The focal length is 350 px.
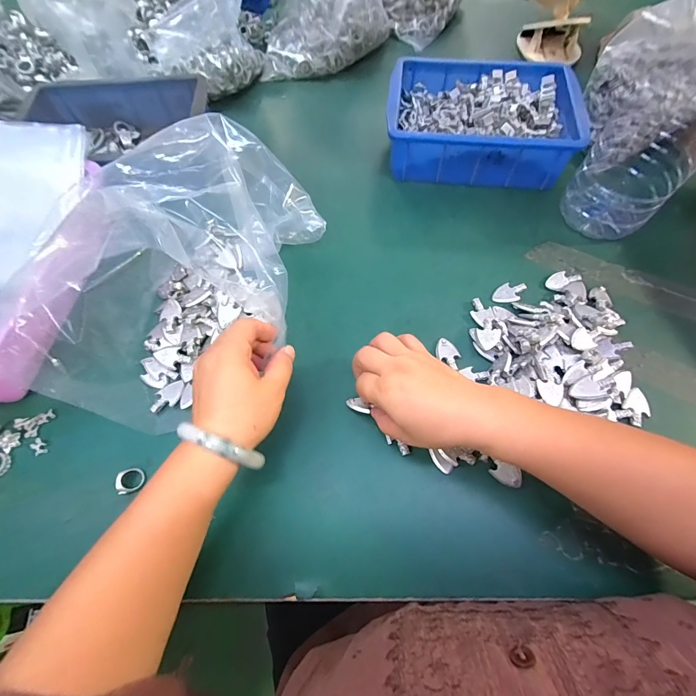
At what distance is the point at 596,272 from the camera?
41.7 cm

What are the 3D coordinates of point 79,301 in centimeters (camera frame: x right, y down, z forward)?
(-23.9, -4.1, 30.9)

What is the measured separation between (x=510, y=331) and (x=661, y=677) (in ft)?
0.870

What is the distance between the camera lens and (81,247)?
0.999 ft

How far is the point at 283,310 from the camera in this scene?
1.308ft

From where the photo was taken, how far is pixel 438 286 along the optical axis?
41.8cm

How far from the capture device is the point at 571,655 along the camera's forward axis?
18.5 cm

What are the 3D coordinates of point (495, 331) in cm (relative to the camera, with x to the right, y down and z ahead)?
(15.7, -1.7, 37.0)

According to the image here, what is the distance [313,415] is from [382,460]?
7.9cm

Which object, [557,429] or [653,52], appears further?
[653,52]

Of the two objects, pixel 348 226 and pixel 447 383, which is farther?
pixel 348 226

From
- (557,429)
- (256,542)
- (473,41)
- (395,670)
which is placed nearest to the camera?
(395,670)

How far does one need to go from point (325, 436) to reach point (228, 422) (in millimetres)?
118

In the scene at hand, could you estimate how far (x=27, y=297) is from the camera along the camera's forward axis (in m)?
0.285

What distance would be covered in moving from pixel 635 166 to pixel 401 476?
0.483 metres

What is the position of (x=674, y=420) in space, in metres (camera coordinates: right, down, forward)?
(0.317, 0.070, 0.337)

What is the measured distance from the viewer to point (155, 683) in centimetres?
20.8

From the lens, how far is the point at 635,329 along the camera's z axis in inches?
15.67

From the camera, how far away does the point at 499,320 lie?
380 millimetres

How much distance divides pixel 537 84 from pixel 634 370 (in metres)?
0.394

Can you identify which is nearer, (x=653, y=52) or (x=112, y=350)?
(x=112, y=350)

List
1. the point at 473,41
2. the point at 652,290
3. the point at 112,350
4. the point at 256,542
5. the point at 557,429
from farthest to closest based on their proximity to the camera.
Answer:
the point at 473,41
the point at 652,290
the point at 112,350
the point at 256,542
the point at 557,429

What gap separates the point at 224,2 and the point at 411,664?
0.765 metres
